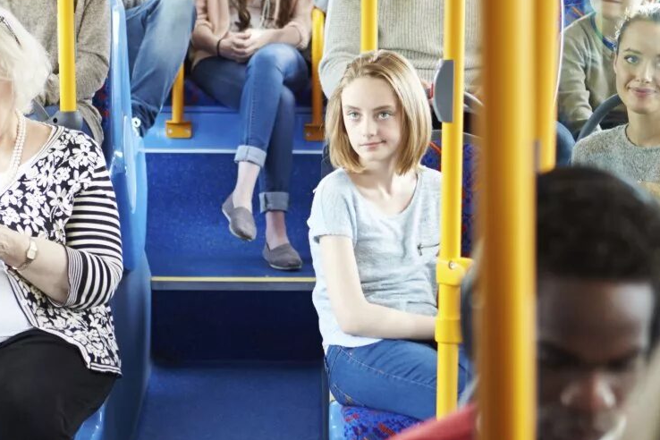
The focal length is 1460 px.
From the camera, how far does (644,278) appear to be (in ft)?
4.16

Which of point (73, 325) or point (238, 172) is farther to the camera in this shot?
point (238, 172)

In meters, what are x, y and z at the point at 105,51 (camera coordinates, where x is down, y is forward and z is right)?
(-0.47, 4.04, -0.62)

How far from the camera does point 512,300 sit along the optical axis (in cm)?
103

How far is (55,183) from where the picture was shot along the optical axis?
3.28 metres

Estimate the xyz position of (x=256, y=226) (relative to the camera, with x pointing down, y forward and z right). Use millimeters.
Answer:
(26, 5621, -285)

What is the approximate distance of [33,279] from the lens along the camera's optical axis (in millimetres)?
3177

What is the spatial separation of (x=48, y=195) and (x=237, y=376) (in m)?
1.96

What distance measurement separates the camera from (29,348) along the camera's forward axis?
10.3ft

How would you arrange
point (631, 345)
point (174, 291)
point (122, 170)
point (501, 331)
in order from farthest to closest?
point (174, 291) → point (122, 170) → point (631, 345) → point (501, 331)

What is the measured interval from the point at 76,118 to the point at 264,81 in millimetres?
1662

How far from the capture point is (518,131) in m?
1.05

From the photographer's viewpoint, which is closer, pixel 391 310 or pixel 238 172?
pixel 391 310

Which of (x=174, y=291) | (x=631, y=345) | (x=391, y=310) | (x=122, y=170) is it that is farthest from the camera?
(x=174, y=291)

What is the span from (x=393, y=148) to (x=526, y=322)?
2.32 metres

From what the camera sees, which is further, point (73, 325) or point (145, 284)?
point (145, 284)

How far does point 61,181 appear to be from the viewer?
3.29 meters

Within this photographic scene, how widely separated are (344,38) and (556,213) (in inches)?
120

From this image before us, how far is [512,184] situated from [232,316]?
4.13 meters

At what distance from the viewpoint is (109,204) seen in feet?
11.0

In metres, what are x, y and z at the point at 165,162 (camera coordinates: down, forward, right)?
(-0.22, 5.52, -0.63)

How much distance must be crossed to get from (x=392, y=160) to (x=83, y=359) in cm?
84

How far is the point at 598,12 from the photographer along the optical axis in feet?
11.3
